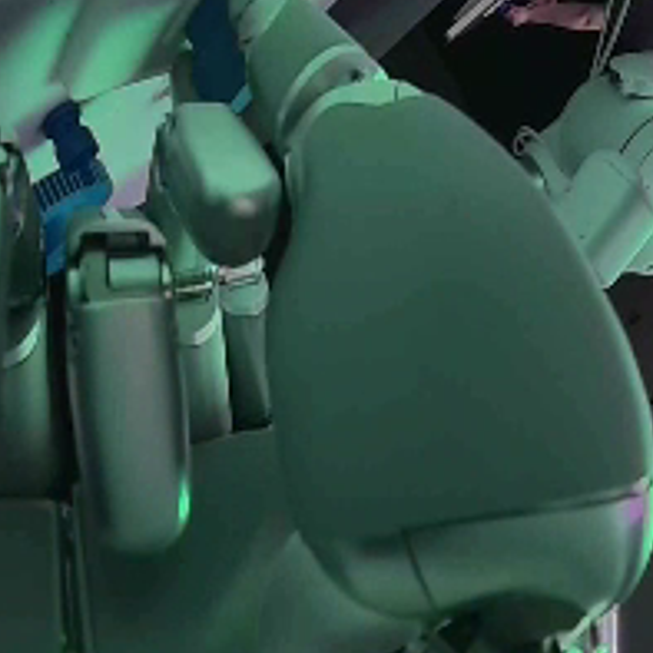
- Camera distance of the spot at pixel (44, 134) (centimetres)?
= 11.9
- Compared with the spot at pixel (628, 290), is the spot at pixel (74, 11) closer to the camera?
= Yep
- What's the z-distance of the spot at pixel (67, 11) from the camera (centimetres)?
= 8.2
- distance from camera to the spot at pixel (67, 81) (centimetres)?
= 9.8
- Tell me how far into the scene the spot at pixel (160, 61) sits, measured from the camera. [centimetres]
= 12.3
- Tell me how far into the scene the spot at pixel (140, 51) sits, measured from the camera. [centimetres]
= 10.9
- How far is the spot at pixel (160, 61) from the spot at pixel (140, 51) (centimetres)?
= 1.5
